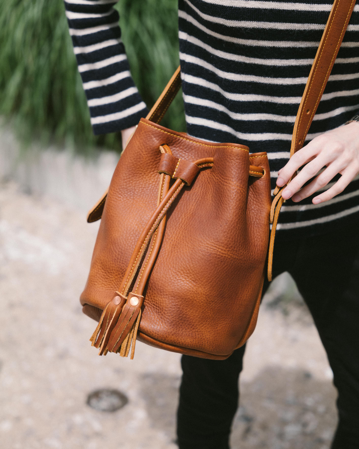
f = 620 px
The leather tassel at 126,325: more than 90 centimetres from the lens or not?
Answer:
No
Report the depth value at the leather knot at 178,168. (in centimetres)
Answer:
70.3
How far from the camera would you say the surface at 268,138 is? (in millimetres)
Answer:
730
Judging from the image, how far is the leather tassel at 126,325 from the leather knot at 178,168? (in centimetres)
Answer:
18.5
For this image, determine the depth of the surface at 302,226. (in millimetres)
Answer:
760
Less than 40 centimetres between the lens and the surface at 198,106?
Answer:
No
